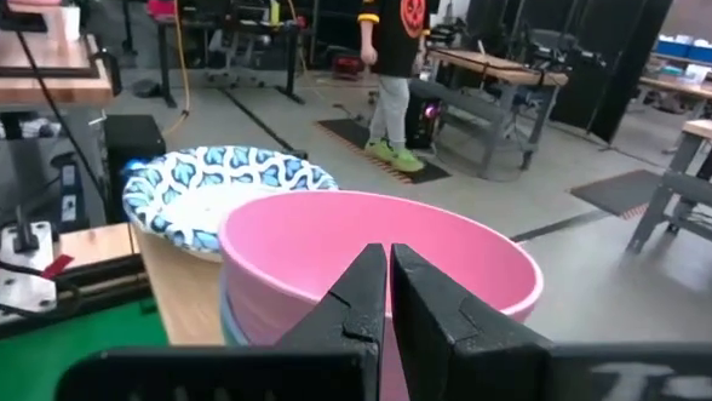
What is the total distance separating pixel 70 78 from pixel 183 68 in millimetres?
3162

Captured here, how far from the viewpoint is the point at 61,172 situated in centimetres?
154.6

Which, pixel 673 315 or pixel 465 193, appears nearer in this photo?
pixel 673 315

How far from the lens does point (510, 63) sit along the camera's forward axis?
3.129 m

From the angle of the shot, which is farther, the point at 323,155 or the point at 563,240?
the point at 323,155

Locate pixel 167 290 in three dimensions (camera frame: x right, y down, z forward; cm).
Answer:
(-14.1, 6.7, 29.3)

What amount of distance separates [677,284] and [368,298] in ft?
9.100

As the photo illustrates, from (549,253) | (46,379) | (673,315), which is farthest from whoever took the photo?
(549,253)

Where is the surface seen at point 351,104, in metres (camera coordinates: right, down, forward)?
(-0.047, -1.070, 4.398)

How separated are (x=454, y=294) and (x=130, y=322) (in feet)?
1.572

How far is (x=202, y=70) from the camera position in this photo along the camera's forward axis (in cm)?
449.4

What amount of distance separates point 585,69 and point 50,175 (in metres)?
4.916

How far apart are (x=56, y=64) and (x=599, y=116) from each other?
4932 mm

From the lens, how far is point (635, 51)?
4102 mm

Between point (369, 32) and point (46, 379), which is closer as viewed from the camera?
point (46, 379)

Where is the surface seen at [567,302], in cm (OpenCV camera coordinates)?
(103.5, 49.8, 190.8)

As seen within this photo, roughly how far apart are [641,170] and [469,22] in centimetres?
219.8

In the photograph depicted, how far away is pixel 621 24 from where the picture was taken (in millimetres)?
4091

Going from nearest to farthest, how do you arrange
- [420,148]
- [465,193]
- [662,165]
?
[465,193] → [420,148] → [662,165]

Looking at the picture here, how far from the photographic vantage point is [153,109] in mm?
3446

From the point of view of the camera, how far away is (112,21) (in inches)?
160.31

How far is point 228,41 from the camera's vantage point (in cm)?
446.5

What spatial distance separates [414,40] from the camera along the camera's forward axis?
2.495m
